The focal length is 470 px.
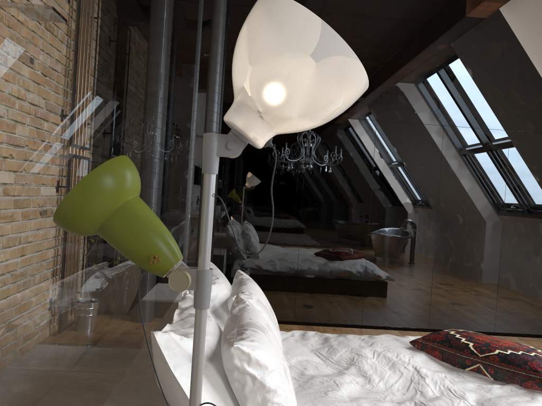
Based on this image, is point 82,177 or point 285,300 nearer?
point 82,177

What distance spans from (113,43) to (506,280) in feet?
14.5

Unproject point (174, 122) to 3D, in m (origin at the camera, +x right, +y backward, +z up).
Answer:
(-0.53, -2.57, 0.44)

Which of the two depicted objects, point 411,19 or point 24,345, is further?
point 411,19

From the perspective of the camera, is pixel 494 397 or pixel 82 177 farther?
pixel 494 397

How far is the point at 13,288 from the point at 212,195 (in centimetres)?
41

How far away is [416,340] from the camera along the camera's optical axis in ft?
8.56

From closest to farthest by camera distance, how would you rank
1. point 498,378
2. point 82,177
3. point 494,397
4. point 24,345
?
point 24,345 → point 82,177 → point 494,397 → point 498,378

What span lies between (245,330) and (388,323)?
327cm

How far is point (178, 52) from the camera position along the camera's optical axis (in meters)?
2.54

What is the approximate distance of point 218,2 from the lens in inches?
164

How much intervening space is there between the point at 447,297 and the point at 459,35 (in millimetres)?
2546

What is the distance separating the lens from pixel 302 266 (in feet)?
14.8

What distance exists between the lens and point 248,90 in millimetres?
820

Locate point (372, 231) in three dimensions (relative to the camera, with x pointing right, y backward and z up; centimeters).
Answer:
(98, -453, -28)

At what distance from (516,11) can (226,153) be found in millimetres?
4542

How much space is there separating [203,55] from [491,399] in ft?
11.9

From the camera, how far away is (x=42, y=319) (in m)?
1.02

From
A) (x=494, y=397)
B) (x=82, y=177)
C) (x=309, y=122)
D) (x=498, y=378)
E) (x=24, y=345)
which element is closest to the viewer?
(x=309, y=122)

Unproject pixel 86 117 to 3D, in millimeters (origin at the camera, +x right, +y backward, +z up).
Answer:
(-475, -1204, 219)

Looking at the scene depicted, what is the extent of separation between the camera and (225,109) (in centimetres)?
444

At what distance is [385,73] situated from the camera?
14.8 feet

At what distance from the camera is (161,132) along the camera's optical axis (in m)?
2.21
